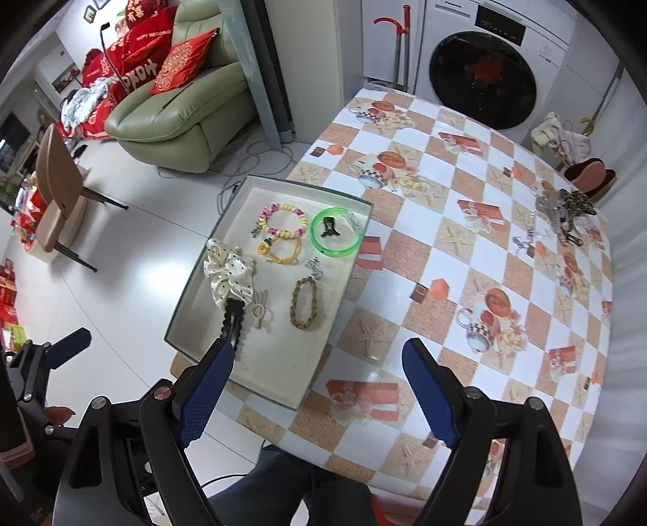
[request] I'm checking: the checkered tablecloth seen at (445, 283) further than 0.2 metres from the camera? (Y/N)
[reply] Y
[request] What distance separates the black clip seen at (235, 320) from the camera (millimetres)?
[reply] 320
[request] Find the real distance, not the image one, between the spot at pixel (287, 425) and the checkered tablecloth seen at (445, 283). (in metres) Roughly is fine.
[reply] 0.29
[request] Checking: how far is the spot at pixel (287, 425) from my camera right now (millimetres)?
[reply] 279
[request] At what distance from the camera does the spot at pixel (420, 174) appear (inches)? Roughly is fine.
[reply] 15
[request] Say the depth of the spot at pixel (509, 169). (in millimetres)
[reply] 372
